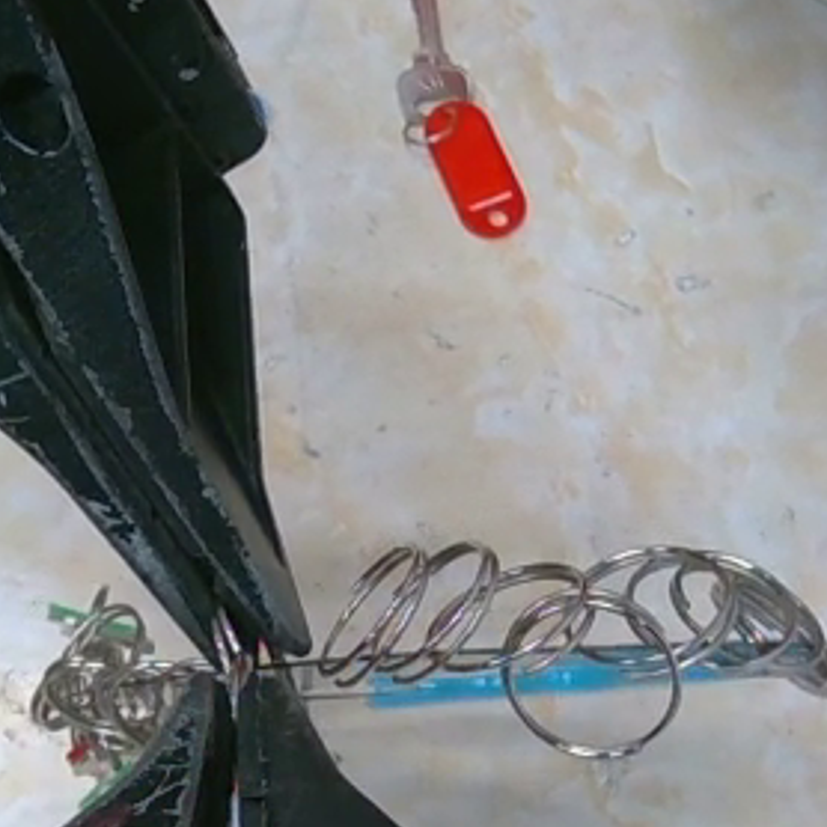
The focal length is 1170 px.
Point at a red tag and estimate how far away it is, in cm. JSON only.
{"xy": [462, 141], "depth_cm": 37.6}
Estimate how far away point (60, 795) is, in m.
0.338
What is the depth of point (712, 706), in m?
0.336
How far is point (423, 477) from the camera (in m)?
0.355
